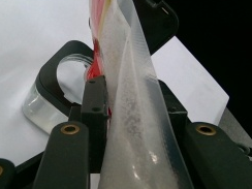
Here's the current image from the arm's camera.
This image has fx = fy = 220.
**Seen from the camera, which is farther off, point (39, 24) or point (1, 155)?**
Point (39, 24).

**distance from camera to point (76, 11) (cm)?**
Roughly 35.6 centimetres.

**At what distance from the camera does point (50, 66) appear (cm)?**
Roughly 19.8 centimetres.

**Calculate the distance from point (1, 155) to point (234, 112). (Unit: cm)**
Roughly 125.1 centimetres.

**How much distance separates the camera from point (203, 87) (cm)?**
Roughly 46.5 centimetres.

